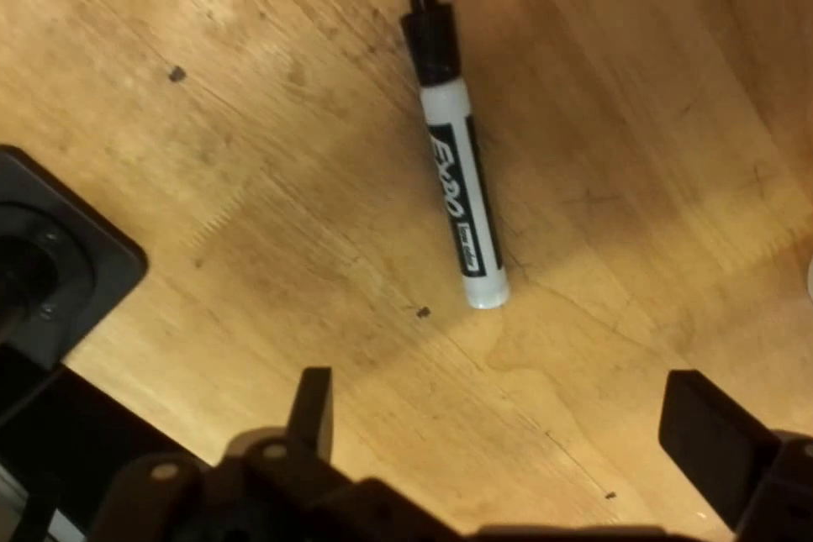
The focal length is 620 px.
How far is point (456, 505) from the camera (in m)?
0.35
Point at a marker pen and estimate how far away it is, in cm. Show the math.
Pixel: (461, 186)
Opposite edges: (434, 157), (477, 149)
Size in pixels = √((477 - 434)² + (157 - 149)²) = 44 px
True size ≈ 1.6 cm
Depth = focal length · true size / size in pixels = 620 · 1.6 / 44 = 22.5 cm
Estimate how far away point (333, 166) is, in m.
0.25
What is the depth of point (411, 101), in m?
0.23
